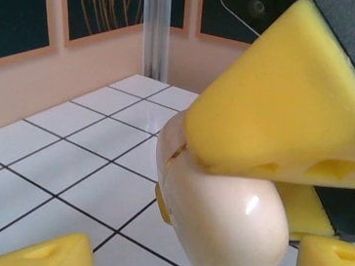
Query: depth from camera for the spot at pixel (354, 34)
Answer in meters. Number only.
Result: 0.070
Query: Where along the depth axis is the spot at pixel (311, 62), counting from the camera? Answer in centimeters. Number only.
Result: 7.1
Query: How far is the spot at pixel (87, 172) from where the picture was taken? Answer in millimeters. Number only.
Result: 530
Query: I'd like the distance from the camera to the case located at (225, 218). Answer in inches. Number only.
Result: 3.2
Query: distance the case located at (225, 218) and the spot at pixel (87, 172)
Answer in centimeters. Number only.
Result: 46.9
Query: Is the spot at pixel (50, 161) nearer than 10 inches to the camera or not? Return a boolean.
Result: False
